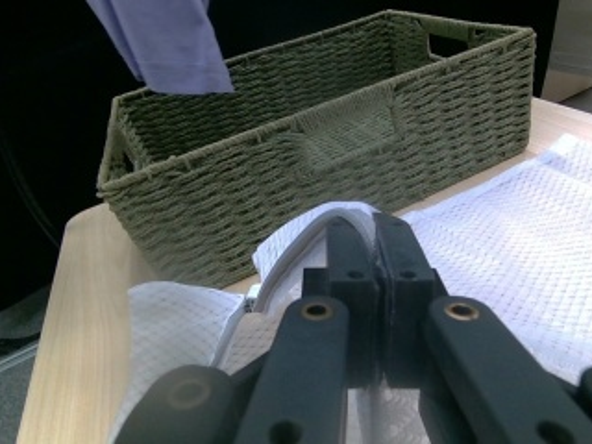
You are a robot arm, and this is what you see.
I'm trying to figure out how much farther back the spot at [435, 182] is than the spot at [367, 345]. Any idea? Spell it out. Two hundred ninety-three millimetres
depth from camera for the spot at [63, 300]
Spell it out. Four hundred two millimetres
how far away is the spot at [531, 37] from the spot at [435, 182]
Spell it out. One hundred fifty-one millimetres
